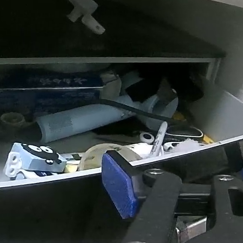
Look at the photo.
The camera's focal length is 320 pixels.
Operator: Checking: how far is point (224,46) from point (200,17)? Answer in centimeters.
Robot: 7.9 centimeters
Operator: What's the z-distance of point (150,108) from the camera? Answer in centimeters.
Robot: 51.7 centimeters
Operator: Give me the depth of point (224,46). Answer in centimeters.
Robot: 56.9 centimeters
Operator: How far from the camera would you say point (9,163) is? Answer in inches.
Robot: 13.1 inches
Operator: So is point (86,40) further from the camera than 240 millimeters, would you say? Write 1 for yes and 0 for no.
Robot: 1
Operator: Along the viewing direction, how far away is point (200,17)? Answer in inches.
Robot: 23.4 inches
